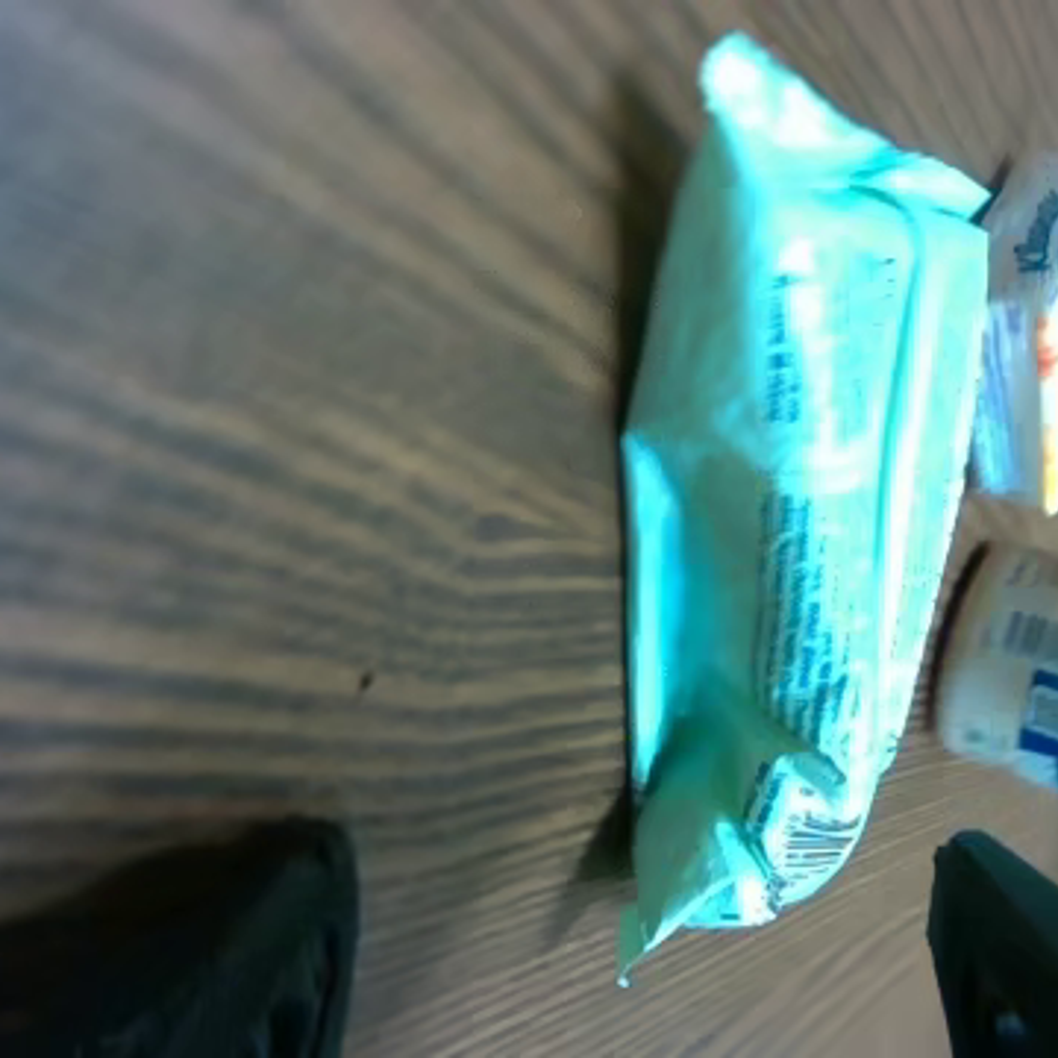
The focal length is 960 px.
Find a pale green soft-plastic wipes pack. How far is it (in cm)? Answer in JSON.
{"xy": [800, 412], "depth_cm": 10.7}
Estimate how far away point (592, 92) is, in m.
0.11
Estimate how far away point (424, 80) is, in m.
0.09
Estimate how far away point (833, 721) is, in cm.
11.9
